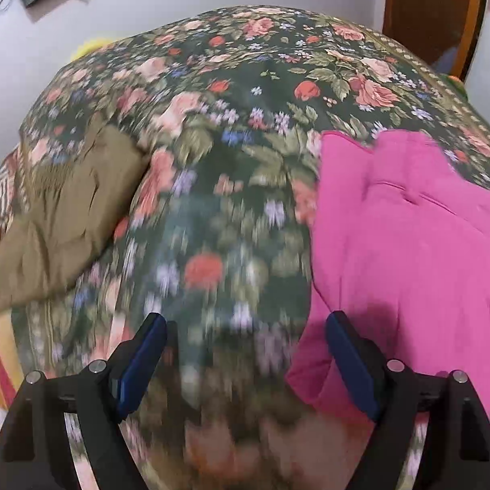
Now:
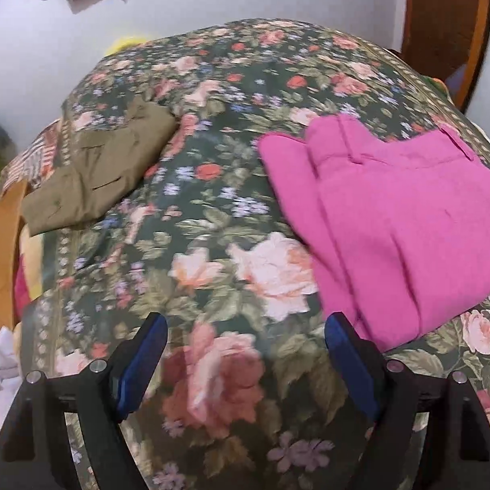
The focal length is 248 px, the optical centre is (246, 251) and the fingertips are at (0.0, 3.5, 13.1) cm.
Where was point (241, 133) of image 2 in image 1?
[246, 190]
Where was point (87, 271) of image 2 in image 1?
[68, 362]
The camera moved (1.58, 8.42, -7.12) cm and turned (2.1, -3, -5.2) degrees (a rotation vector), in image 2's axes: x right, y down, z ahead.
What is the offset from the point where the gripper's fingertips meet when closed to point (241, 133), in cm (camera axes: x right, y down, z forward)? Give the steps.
In image 1: (246, 190)
Lens distortion: too large to triangulate
Depth ≈ 22.8 cm
Right of the camera ≈ -0.5 cm
Down from the camera ≈ -11.8 cm
From the fingertips = (right, down, depth) − fingertips = (-0.5, -11.8, 22.8) − (0.0, 3.5, 13.1) = (-0.5, -15.3, 9.7) cm
Is that point where the fingertips would close? no
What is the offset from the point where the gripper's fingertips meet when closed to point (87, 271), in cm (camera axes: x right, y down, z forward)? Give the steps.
In image 1: (68, 362)
Lens distortion: too large to triangulate
Depth ≈ 26.7 cm
Right of the camera ≈ -20.1 cm
Down from the camera ≈ 2.5 cm
From the fingertips = (right, down, depth) − fingertips = (-20.1, 2.5, 26.7) − (0.0, 3.5, 13.1) = (-20.1, -1.0, 13.6) cm
Is that point where the fingertips would close? no
